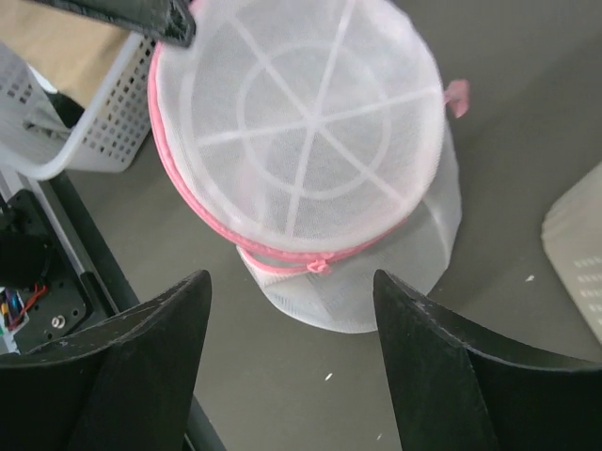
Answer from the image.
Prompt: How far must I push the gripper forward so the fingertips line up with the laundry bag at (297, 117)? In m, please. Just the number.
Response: 0.099

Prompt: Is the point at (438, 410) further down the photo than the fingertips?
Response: yes

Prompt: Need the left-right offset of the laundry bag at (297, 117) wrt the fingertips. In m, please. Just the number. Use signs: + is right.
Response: 0.002

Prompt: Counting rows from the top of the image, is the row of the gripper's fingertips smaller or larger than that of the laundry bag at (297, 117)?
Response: larger

